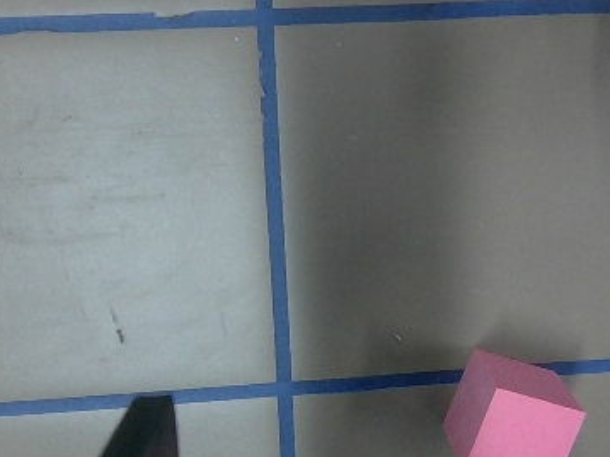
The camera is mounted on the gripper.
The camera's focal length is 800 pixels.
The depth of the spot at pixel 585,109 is 48.6cm.
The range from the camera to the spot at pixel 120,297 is 50.9cm.
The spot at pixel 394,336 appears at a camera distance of 51.9cm.
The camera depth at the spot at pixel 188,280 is 50.7cm.
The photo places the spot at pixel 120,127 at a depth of 48.3cm.
